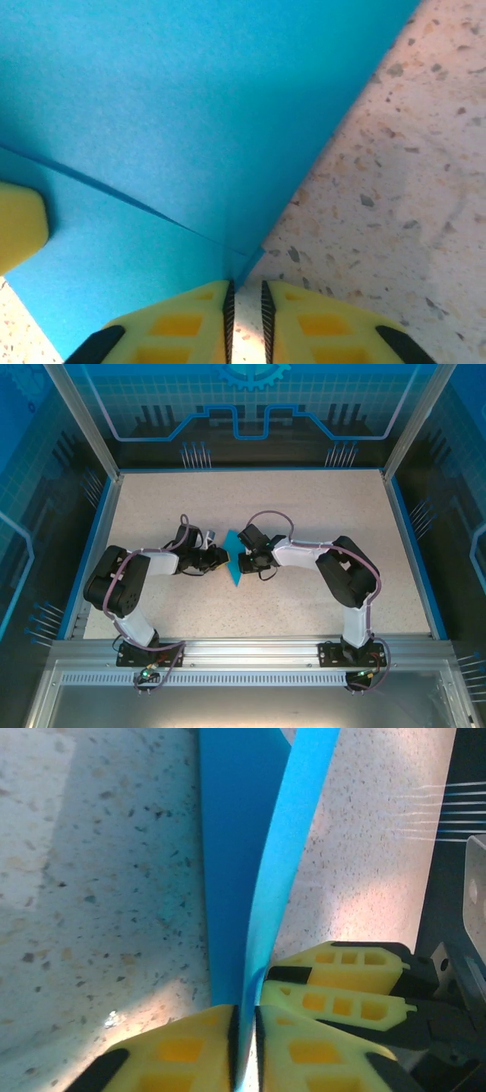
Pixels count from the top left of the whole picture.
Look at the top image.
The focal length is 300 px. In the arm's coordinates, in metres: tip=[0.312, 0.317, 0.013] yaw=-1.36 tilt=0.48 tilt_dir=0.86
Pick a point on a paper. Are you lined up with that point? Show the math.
Paper: at (189, 114)
Where the gripper would land: (251, 290)
Error right in the image ≈ -0.015 m
Error up in the image ≈ 0.055 m
Image right, in the arm's axes = (cos(yaw), sin(yaw)) = (cos(-1.36), sin(-1.36)) = (0.209, -0.978)
Image up, in the arm's axes = (-sin(yaw), cos(yaw)) = (0.978, 0.209)
Move = error right · image right + error up · image up = -0.015 · (0.209, -0.978) + 0.055 · (0.978, 0.209) = (0.051, 0.026) m
New position = tip + move = (0.312, 0.317) + (0.051, 0.026) = (0.363, 0.343) m
Length of the move = √(0.051² + 0.026²) = 0.057 m
Lined up (within 0.02 m)? 0.057 ≥ 0.02, so no
